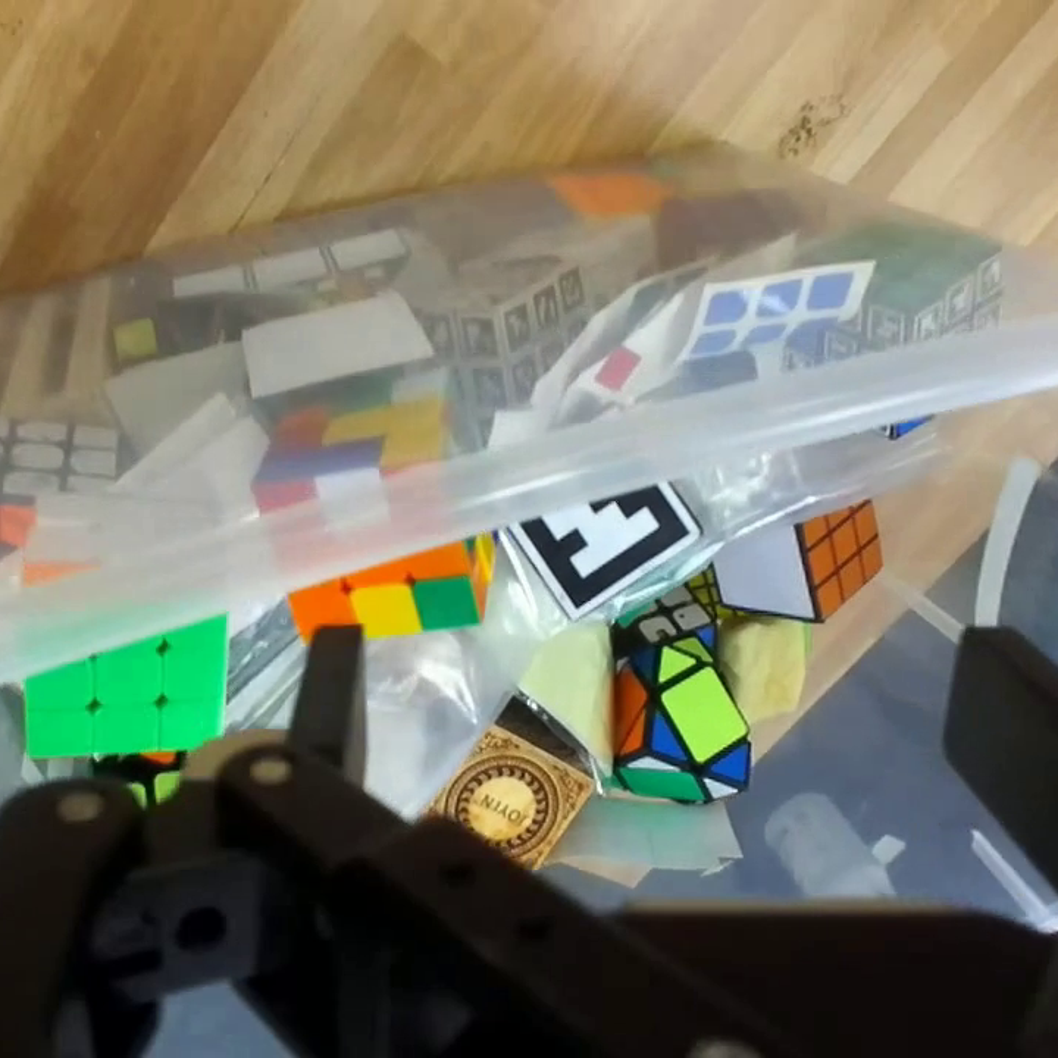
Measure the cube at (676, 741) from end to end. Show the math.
True size: about 7.6 cm
Edge pixels: (646, 647), (696, 803)
Size in pixels = sqrt((696 - 646)^2 + (803 - 647)^2) = 164 px
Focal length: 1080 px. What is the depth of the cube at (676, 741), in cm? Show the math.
Depth = focal length * true size / size in pixels = 1080 * 7.6 / 164 = 50.0 cm
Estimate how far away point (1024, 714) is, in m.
0.139
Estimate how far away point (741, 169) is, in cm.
47.2
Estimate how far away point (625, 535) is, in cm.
36.6
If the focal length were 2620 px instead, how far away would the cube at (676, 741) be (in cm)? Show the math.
Depth = focal length * true size / size in pixels = 2620 * 7.6 / 164 = 121.4 cm
